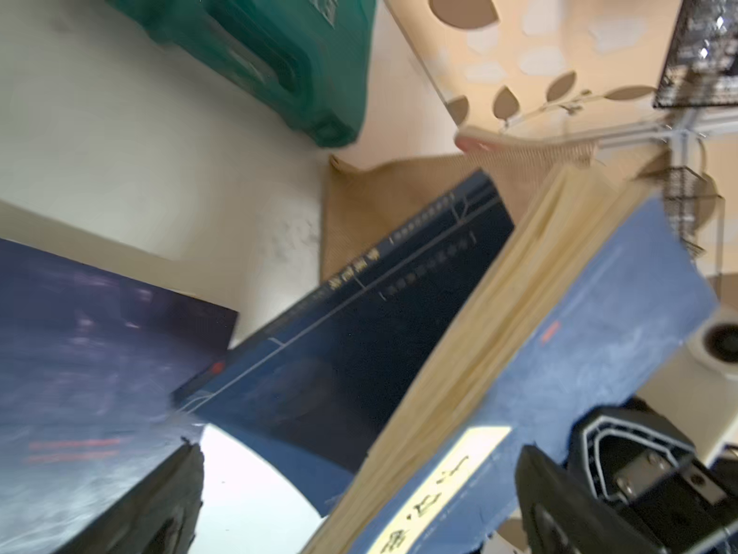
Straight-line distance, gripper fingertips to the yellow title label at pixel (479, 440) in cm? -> Approx. 5 cm
